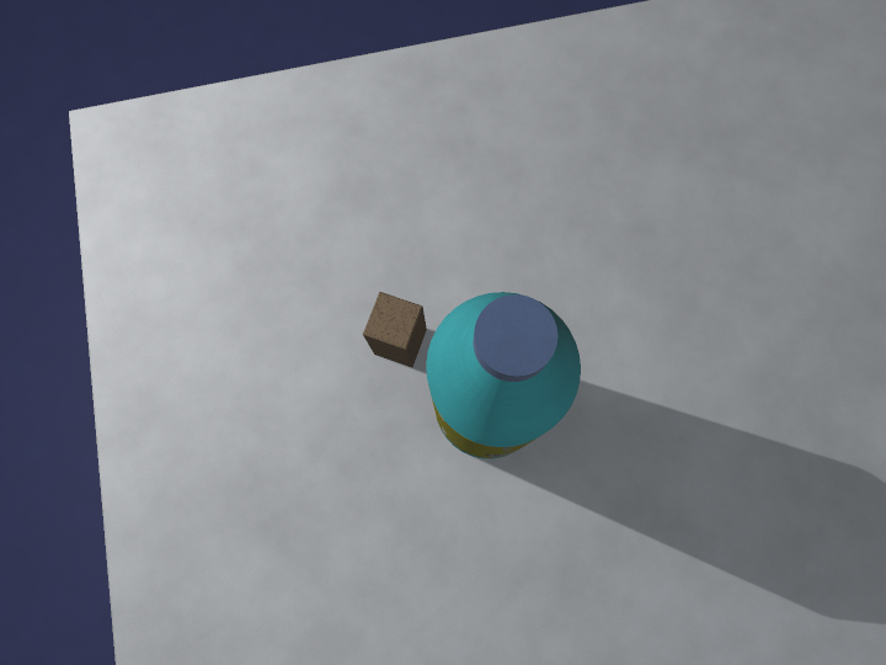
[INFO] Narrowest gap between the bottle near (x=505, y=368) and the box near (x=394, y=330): 0.021 metres
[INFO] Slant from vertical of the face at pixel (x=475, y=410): 28 degrees
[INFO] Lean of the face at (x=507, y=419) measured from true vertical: 28 degrees
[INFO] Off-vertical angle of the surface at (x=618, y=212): 90 degrees
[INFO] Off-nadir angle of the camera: 13 degrees
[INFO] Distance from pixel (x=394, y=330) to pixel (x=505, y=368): 0.162 metres
